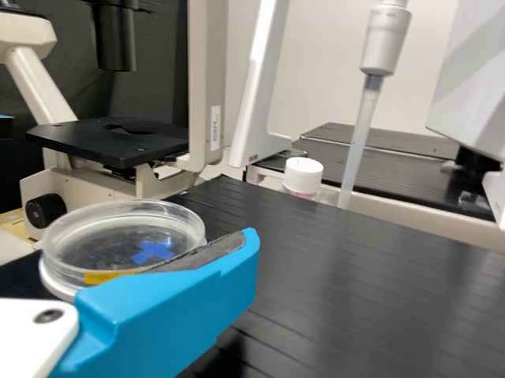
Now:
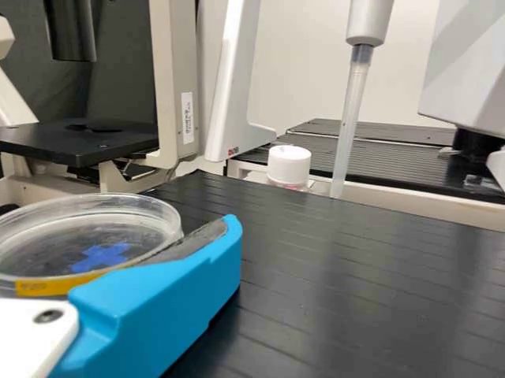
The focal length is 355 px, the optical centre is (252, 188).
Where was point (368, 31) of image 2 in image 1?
[380, 64]
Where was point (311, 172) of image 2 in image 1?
[322, 181]
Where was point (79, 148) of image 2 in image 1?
[120, 150]
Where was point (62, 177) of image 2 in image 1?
[99, 172]
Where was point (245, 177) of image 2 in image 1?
[262, 182]
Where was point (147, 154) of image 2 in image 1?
[178, 158]
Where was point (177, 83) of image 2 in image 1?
[208, 97]
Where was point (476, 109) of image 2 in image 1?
[477, 131]
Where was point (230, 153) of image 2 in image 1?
[250, 160]
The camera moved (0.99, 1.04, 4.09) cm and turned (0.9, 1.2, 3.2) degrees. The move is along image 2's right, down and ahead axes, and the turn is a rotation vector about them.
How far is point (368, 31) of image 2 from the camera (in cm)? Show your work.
Same point in image 1: (380, 64)
Lens distortion: small
With the camera's turn undone = (380, 64) rotated by (-0.9, -1.2, -3.2) degrees = (364, 64)
Parallax in y = 64 - 31 = 33 px
Pixels from centre = 64 - 188 = -124 px
Depth = (focal length × move down - pixels from centre × move ahead) / parallax = (355 × 1.04 - (-124) × 4.09) / 33 = (369.2 - (-507.16)) / 33 = 876.36 / 33 = 26.6 cm
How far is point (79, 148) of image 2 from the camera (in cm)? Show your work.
Same point in image 1: (120, 150)
Lens distortion: small
With the camera's turn undone = (120, 150) rotated by (-0.9, -1.2, -3.2) degrees = (110, 163)
Parallax in x = 110 - 79 = 31 px
Pixels from centre = 110 - 252 = -142 px
Depth = (focal length × move right - pixels from centre × move ahead) / parallax = (355 × 0.99 - (-142) × 4.09) / 31 = (351.45 - (-580.78)) / 31 = 932.23 / 31 = 30.1 cm
